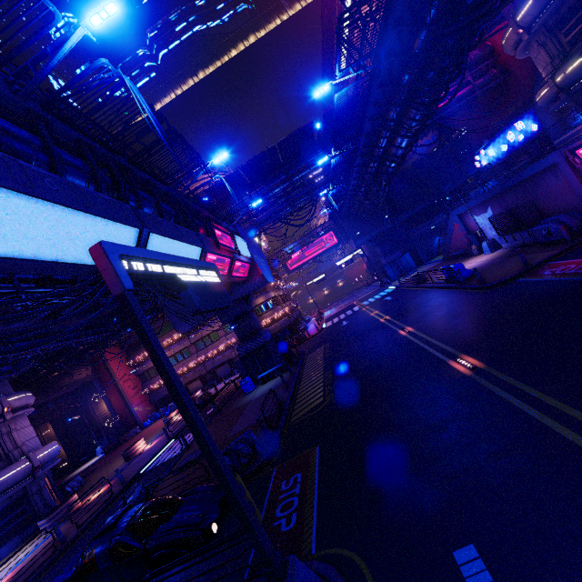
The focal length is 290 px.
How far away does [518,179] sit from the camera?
61.0ft

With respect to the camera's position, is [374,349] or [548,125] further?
[548,125]

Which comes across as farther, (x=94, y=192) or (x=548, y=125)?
(x=548, y=125)

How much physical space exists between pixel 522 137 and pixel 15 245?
4371 centimetres

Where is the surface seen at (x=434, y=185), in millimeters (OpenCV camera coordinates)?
(20872, -15306, 42406)

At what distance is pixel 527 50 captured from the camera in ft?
67.9

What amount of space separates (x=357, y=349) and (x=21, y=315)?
1708 cm

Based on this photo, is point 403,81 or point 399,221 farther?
point 399,221

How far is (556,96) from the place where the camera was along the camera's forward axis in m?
19.5

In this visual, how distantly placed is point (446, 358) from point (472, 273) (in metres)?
12.0

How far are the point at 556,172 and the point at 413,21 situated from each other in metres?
11.6

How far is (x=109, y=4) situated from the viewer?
6797mm

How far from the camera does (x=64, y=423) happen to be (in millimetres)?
40531

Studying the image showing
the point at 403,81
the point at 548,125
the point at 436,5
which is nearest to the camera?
the point at 436,5

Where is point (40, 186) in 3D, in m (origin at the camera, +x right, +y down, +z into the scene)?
(-5.59, -2.32, 6.49)

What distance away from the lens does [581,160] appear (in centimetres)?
1423

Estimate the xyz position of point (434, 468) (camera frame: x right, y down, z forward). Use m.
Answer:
(3.23, 4.01, 6.56)

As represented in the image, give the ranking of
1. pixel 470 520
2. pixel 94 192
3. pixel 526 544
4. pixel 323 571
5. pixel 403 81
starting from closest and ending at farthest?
pixel 526 544 → pixel 470 520 → pixel 323 571 → pixel 94 192 → pixel 403 81

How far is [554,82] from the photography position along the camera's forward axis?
1866 cm

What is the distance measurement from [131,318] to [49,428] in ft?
165

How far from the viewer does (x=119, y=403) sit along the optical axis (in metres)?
39.7

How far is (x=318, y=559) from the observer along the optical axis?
5969 millimetres

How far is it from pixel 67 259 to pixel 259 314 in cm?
3475
